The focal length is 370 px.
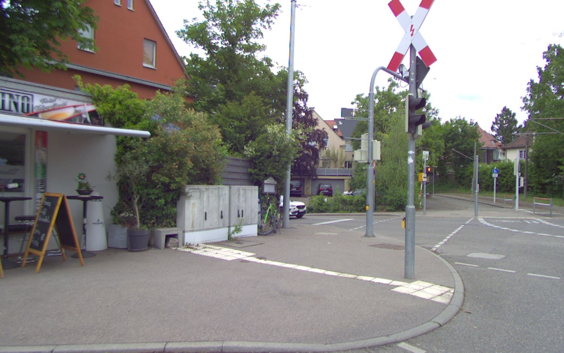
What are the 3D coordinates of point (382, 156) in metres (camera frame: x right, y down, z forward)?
(3.21, -0.60, 11.90)

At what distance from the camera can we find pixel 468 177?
63.8 m

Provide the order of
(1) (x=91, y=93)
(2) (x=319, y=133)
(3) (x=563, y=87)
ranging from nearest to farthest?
(1) (x=91, y=93)
(3) (x=563, y=87)
(2) (x=319, y=133)

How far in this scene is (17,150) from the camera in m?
8.05

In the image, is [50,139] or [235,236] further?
[235,236]

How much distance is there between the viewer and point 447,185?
70.3 meters

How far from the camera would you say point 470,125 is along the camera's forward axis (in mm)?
65357

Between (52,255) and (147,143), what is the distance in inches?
115

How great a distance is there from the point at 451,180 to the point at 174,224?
70.4 m

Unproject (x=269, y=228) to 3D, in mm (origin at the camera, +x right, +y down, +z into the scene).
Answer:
(-387, 1481, 10790)

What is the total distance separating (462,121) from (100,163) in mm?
67552

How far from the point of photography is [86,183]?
7.07m

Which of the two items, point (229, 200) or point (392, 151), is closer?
point (229, 200)

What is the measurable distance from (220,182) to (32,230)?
4.25 m

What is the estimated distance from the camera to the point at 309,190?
49.2 meters

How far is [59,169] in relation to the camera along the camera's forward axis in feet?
25.0

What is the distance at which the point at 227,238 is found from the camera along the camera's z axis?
31.3 ft

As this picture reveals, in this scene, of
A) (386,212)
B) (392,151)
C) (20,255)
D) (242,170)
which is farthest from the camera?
(392,151)

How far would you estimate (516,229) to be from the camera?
1395 cm

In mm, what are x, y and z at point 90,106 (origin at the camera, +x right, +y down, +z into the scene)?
(-4222, -1481, 8105)

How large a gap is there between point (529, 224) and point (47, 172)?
17279 millimetres

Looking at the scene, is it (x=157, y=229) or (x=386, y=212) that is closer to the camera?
(x=157, y=229)

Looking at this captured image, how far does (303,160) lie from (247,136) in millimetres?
31574
